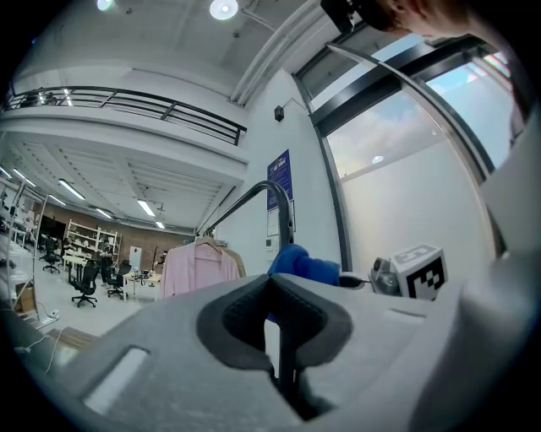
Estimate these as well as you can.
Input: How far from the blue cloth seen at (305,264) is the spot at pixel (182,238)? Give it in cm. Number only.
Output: 599.2
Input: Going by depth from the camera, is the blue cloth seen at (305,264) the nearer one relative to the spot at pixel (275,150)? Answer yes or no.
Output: yes
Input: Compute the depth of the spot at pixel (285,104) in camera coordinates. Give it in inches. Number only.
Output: 45.5
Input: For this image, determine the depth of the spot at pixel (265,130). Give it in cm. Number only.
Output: 145.5
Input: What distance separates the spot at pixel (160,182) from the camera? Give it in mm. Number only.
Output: 2051
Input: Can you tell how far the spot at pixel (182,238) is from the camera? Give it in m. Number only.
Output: 4.713
